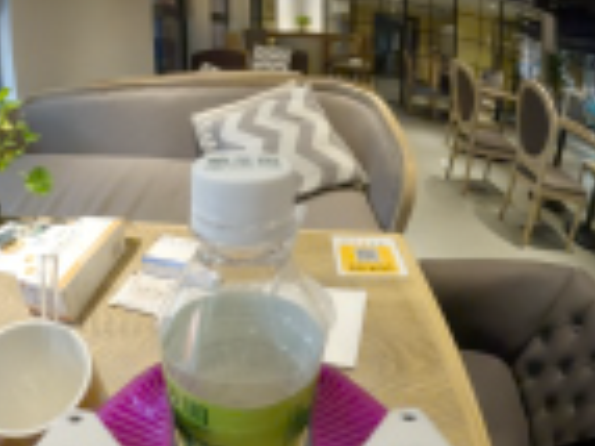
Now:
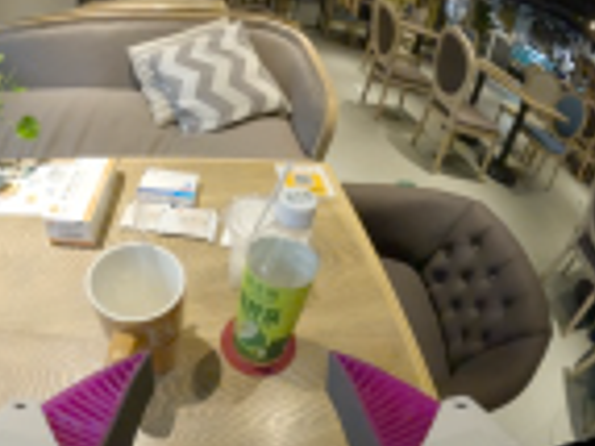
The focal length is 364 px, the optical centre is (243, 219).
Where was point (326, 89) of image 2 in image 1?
[403, 153]
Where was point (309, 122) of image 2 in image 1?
[386, 192]
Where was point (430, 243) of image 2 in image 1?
[525, 329]
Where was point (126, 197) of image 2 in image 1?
[132, 268]
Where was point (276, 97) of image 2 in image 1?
[351, 167]
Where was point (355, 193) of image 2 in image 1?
[439, 271]
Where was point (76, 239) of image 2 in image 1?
[51, 310]
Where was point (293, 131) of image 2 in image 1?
[368, 202]
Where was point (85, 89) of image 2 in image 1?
[147, 158]
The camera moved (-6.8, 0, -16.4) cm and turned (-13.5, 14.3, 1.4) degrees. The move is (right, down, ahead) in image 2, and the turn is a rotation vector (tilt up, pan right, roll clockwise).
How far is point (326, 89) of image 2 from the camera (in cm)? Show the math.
In image 1: (403, 153)
Lens distortion: too large to triangulate
Depth ≈ 111.9 cm
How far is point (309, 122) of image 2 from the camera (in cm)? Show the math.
In image 1: (386, 192)
Lens distortion: too large to triangulate
Depth ≈ 119.9 cm
